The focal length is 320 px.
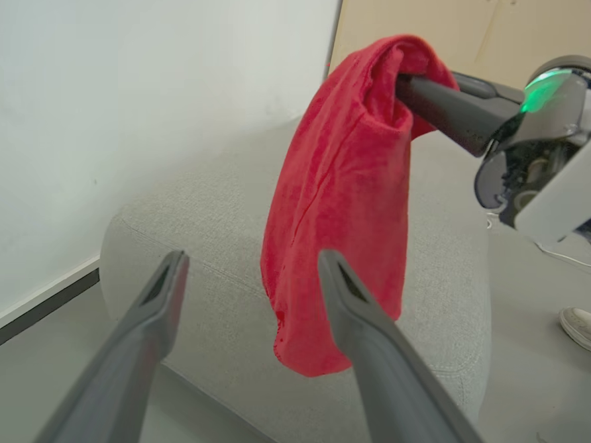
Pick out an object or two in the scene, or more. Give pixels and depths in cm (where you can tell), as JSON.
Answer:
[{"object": "clothing", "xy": [344, 200], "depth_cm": 17.6}, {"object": "seat", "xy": [218, 227], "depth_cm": 44.4}, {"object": "thin white cable", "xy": [583, 263]}]

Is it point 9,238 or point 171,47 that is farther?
point 171,47

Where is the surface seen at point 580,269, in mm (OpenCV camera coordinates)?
(934, 161, 1171)

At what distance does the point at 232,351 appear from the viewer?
0.397 metres

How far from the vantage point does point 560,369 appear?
2.620ft

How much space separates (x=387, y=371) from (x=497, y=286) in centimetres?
112.8

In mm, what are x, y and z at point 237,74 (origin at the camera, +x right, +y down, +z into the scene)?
(-176, -448, 984)

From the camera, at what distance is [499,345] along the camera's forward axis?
32.85 inches

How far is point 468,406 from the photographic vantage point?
0.357m

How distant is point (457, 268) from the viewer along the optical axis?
1.513 ft

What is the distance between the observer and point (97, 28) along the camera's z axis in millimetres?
547

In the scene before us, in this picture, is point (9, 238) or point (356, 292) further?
point (9, 238)

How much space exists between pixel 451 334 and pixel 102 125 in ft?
2.299

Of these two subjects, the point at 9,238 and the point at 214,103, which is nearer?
the point at 9,238

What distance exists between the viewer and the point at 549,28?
1228mm

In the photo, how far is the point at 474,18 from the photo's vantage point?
4.239ft

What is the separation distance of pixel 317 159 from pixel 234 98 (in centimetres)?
93.5

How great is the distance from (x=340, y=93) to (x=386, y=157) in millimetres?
41
